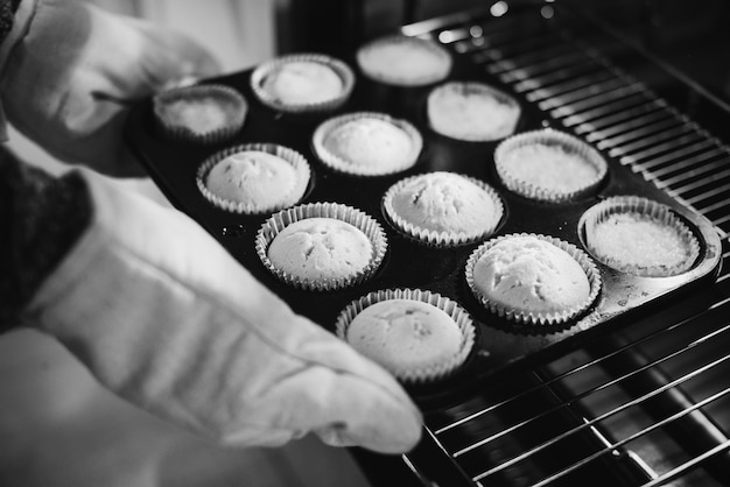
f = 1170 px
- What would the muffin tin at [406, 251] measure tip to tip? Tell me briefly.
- 0.340 meters.
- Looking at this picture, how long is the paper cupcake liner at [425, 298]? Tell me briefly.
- Around 0.068 meters long.
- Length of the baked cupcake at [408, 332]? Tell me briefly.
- 0.070 meters, roughly.
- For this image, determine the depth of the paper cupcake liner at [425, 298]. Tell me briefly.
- Estimated at 0.625 meters.
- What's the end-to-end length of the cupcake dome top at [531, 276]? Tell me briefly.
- Around 0.063 meters long.
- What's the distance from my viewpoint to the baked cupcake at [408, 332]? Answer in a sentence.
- The depth is 0.599 meters.
